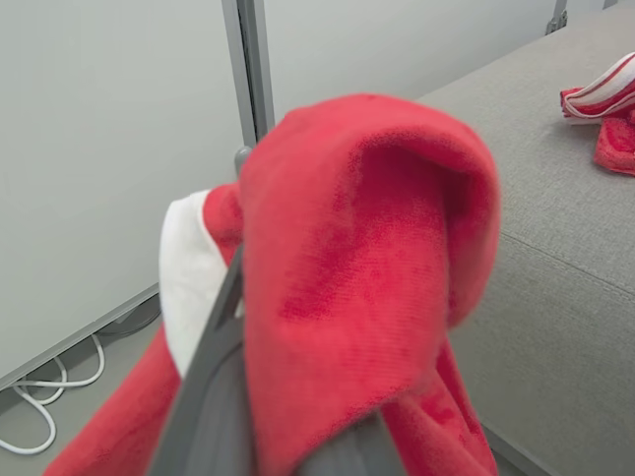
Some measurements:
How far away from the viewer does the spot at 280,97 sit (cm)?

Around 82 cm.

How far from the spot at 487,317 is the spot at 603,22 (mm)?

Estimated: 675 mm.

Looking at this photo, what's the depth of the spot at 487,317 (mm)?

The spot at 487,317 sits about 451 mm away.

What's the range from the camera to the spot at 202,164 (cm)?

Close to 76 cm.

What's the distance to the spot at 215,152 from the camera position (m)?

That's 0.77 m.

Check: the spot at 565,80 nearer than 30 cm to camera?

No.

